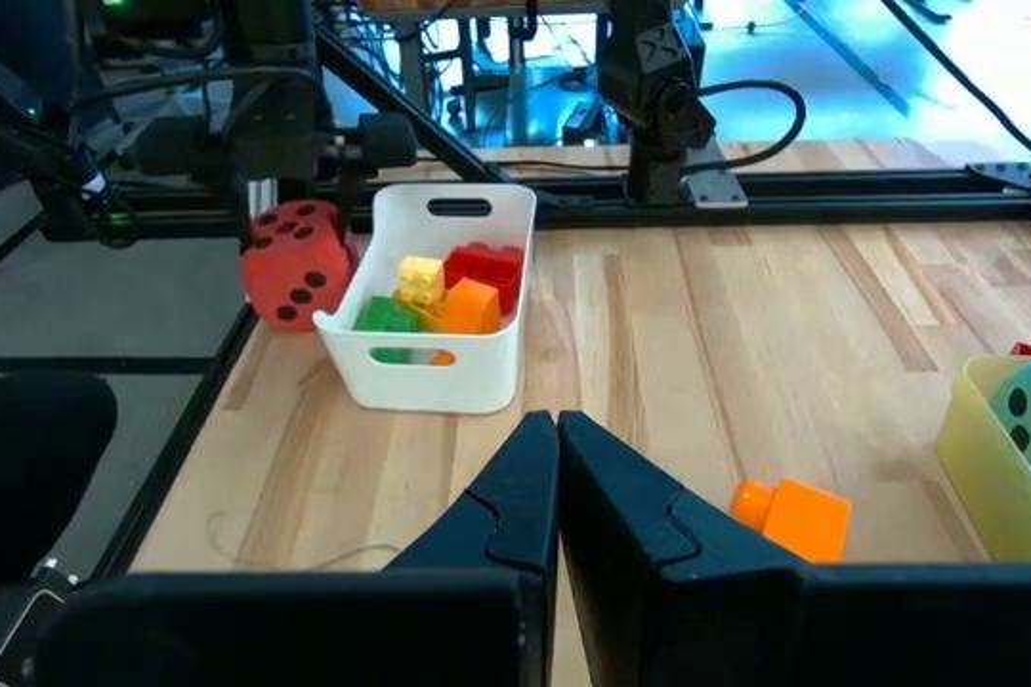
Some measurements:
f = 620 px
Input: Locate the red die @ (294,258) in 3D relative to the camera. Output x, y, z in metres, where the axes are x right, y down, z forward.
Output: (-0.157, -0.061, 0.466)
